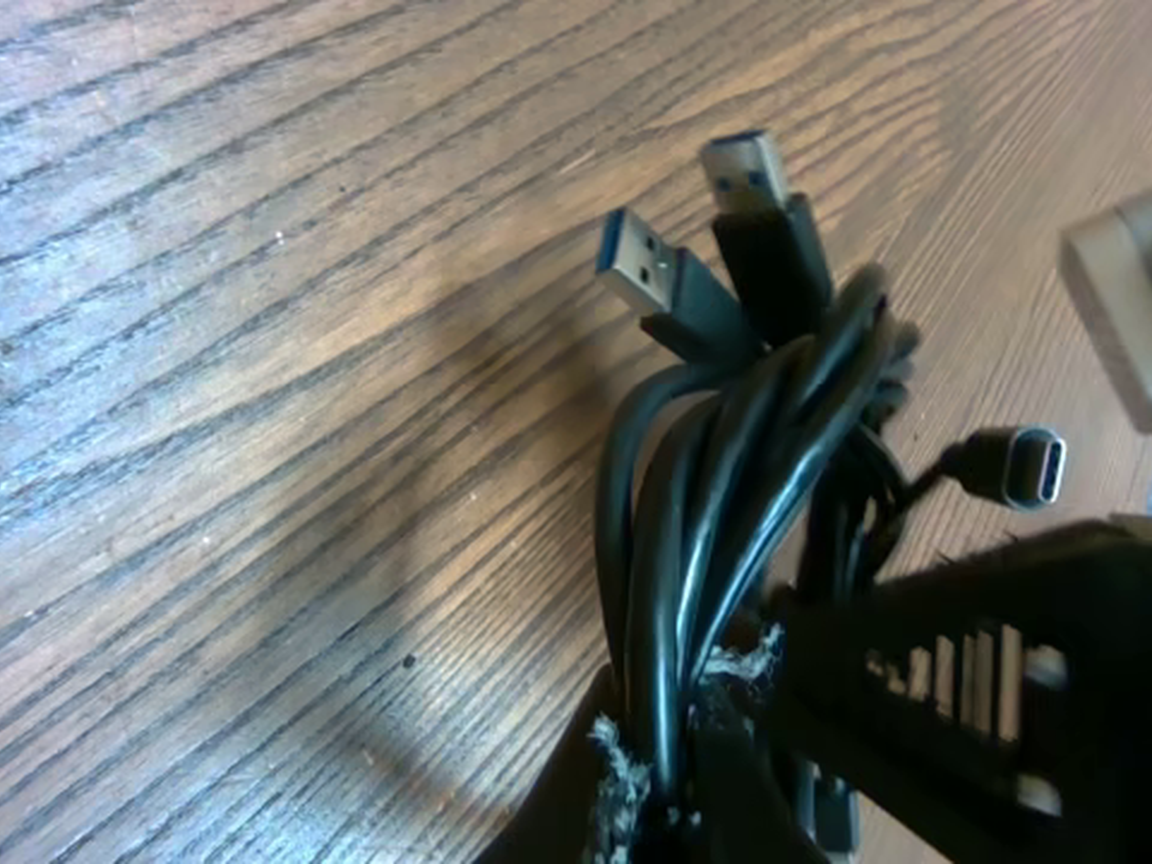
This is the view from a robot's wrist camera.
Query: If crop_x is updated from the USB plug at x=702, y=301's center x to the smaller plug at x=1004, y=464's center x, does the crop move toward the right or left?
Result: right
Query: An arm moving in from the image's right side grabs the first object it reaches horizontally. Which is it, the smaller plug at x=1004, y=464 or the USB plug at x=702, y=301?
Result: the smaller plug
